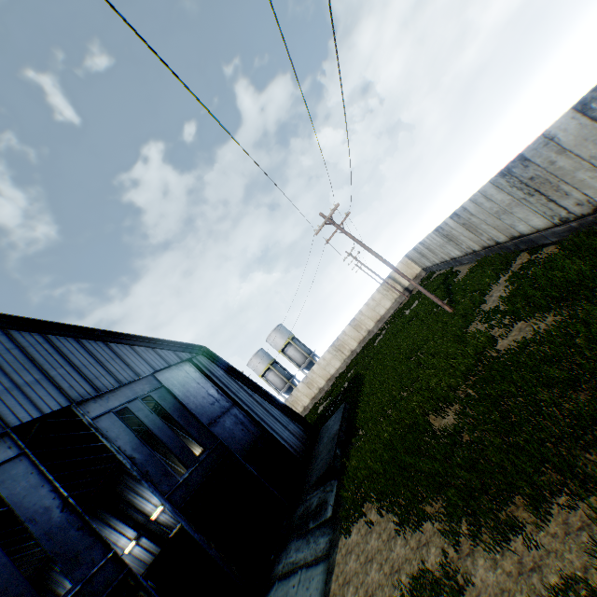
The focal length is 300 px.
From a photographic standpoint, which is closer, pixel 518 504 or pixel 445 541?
pixel 518 504

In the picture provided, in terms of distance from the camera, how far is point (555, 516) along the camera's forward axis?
5.00 meters

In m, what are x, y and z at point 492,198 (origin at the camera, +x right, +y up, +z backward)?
(8.10, 4.20, -12.49)

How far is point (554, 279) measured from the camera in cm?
971

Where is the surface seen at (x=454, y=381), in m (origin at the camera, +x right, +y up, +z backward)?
(5.57, -2.94, -10.63)

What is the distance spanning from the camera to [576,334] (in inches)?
286

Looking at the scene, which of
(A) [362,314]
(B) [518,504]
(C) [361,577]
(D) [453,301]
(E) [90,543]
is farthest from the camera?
(A) [362,314]

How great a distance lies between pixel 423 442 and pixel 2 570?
39.4 ft

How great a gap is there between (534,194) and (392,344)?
613 inches

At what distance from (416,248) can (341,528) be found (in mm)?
26302

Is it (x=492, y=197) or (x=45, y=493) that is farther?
(x=492, y=197)

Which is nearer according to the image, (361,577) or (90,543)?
(361,577)

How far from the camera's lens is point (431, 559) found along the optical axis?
6559 millimetres

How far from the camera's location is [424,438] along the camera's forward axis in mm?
9430

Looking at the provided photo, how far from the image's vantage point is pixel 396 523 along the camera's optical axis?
8.27 metres

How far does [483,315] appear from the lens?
13305 millimetres

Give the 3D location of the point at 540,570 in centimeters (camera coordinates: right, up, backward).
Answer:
(376, -422, -463)

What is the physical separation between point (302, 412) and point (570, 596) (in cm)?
4196

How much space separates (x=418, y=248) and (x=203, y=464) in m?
26.4

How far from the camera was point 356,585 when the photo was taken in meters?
8.07

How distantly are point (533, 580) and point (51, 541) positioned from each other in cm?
1186

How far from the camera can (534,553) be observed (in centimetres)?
487

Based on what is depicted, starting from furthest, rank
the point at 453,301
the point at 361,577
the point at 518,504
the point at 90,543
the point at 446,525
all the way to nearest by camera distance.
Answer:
the point at 453,301 > the point at 90,543 > the point at 361,577 > the point at 446,525 > the point at 518,504
